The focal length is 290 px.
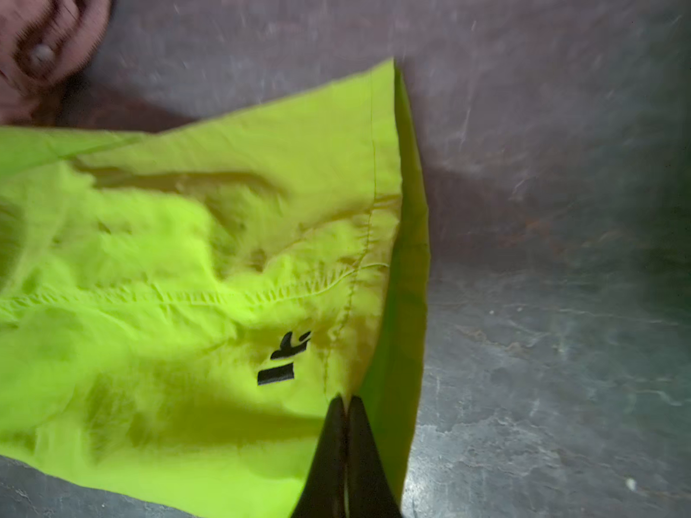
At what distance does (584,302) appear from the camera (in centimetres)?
20.4

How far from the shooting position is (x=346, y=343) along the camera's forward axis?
13.5 centimetres

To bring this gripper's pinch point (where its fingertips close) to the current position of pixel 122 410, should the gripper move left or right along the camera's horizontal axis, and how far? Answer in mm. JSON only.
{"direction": "left", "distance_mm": 148}

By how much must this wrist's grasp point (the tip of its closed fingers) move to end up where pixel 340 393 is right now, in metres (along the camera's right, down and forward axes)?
(0.001, 0.001, 0.021)

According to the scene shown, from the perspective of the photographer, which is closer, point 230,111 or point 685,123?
point 685,123

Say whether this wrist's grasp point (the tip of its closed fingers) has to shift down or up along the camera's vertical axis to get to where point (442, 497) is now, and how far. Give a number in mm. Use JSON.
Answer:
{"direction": "down", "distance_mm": 110}

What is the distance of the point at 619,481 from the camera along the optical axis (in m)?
0.191

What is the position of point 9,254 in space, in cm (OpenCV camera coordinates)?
(-26.6, -0.4, 22.6)

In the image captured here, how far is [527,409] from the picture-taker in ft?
0.673

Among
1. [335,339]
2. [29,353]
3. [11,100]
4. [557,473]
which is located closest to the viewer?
[335,339]

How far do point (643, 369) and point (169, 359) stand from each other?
0.318 meters

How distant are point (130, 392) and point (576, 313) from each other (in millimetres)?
313

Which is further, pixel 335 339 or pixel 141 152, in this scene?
pixel 141 152

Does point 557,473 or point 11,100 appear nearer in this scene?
point 557,473

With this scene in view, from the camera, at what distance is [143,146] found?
0.255 meters

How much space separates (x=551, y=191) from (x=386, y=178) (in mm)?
121

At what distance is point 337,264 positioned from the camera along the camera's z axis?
175mm

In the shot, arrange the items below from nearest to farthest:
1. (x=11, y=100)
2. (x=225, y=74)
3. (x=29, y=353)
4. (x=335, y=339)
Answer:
(x=335, y=339) < (x=29, y=353) < (x=225, y=74) < (x=11, y=100)

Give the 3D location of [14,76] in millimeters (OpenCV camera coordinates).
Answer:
(-350, -181, 297)

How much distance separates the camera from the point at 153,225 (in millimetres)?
214

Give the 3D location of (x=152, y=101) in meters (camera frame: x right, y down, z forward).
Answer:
(-0.205, -0.157, 0.302)

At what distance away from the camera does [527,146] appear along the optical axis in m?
0.221

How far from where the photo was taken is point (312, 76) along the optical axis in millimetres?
265

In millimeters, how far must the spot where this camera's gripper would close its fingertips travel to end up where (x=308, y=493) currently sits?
35

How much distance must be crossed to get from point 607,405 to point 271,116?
1.048 feet

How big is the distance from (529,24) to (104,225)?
365mm

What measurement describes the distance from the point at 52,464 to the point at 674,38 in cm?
52.1
